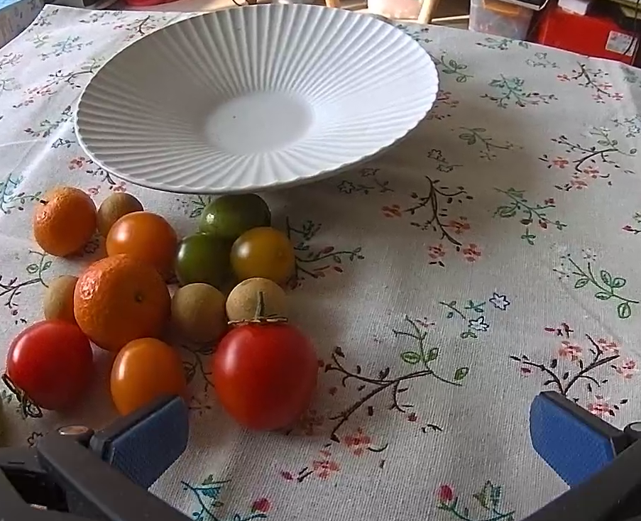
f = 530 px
Q1. Is the camera more than 40 centimeters away from the spot at pixel x=365, y=297?
A1. nope

Q2. Is the camera more than 18 centimeters away from the spot at pixel x=46, y=257?
A2. yep

Q3. Is the camera more than 46 centimeters away from the spot at pixel x=550, y=11?
A3. yep

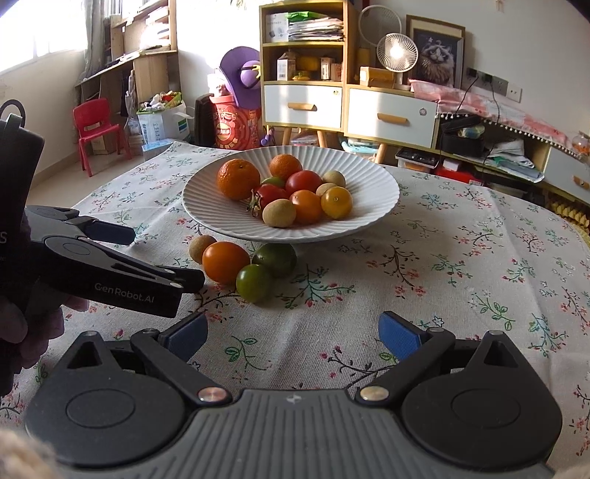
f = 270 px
Q4. Is the camera more than 60 centimeters away from the spot at pixel x=211, y=41?
A4. yep

Q5. Is the camera more than 16 centimeters away from the spot at pixel x=309, y=254?
A5. yep

Q6. Is the camera more than 8 centimeters away from the spot at pixel x=370, y=293?
A6. yep

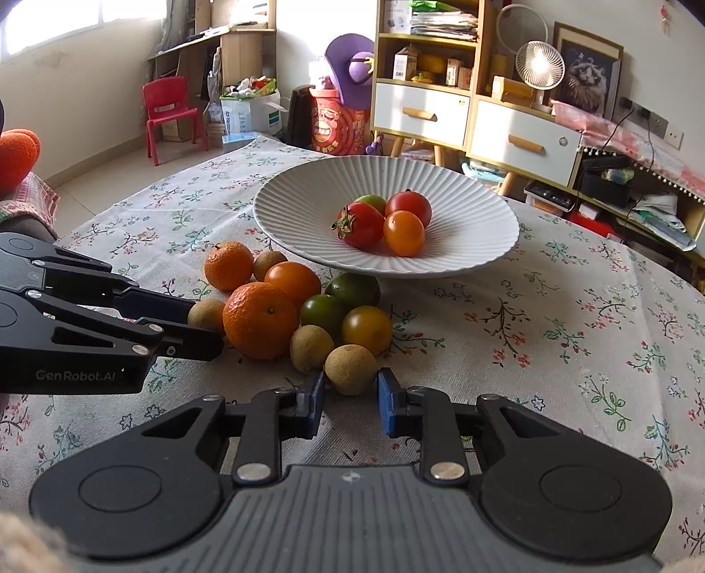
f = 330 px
Q7. Is the camera more than 2 centimeters away from the spot at pixel x=187, y=507?
A7. yep

Q8. Is the camera more than 87 centimeters away from the spot at pixel x=239, y=53?
A8. yep

Q9. Is the camera more than 20 centimeters away from the spot at pixel x=315, y=180?
A9. yep

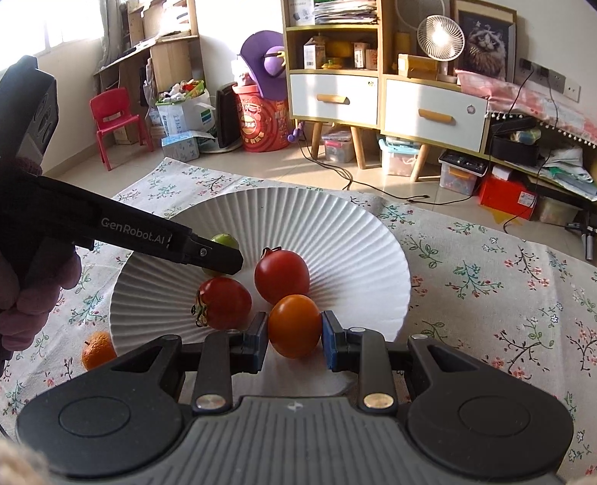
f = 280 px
Q10. Is the camera more than 44 centimeters away from the spot at pixel x=360, y=91?
A10. yep

Q11. Is the camera more than 44 centimeters away from the spot at pixel x=159, y=308?
A11. nope

Q12. Is the camera more than 61 centimeters away from the spot at pixel x=296, y=31?
A12. yep

